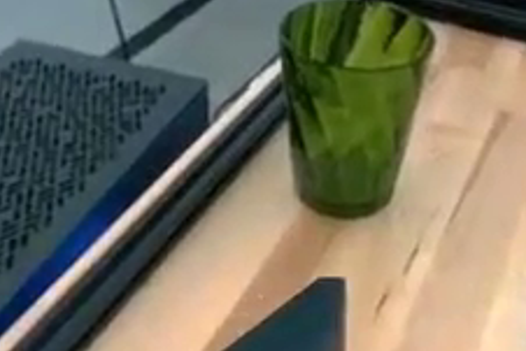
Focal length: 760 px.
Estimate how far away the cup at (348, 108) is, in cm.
44.6
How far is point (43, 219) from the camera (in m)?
0.666
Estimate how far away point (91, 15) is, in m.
2.226
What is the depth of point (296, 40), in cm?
45.4
